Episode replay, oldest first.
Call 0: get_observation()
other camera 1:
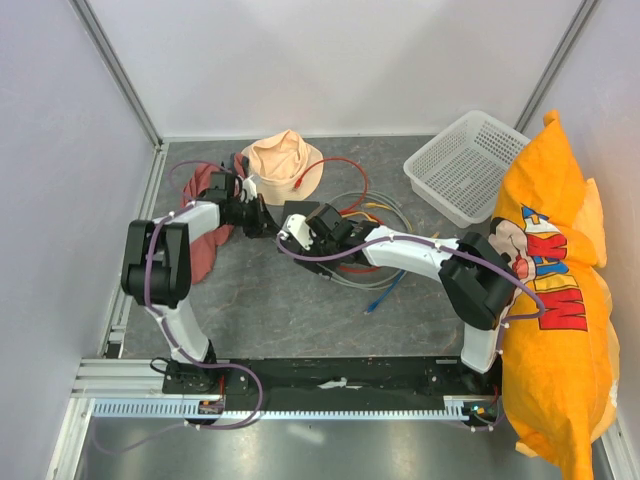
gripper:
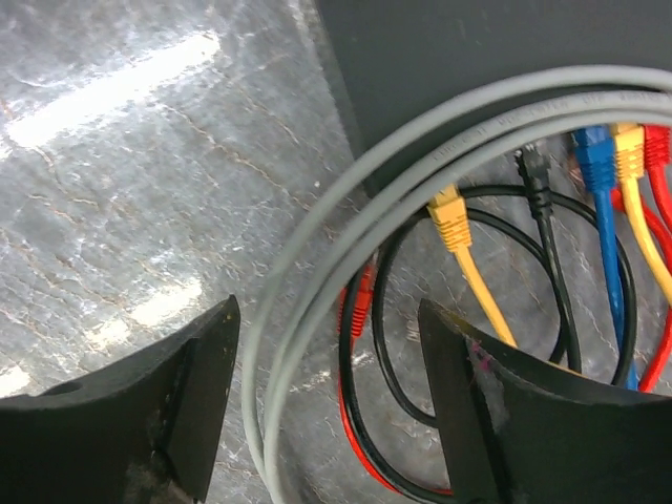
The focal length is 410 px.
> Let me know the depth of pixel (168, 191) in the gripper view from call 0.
Maybe 171mm.
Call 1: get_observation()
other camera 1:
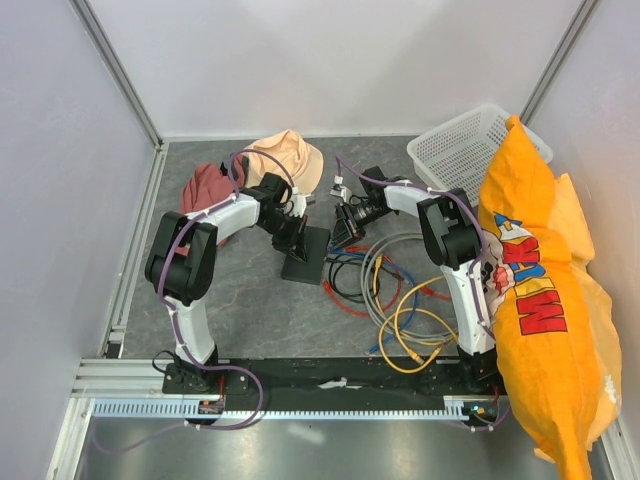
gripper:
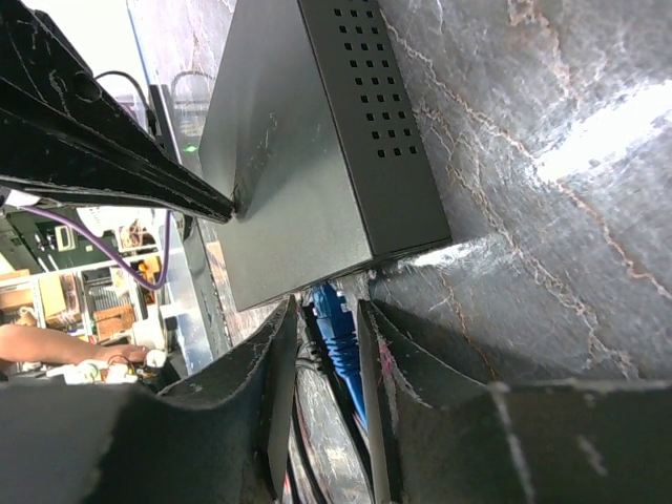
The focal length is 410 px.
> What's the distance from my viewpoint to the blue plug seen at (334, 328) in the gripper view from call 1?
Depth: 145mm.
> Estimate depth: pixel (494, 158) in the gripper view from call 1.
Its depth is about 91mm.
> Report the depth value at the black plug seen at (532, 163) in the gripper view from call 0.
It's roughly 176mm from the lens.
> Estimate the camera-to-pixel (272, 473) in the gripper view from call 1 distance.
Its depth is about 80mm.
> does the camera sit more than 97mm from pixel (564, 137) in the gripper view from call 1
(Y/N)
N
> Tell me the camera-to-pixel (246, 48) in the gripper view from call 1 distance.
Somewhere near 139mm.
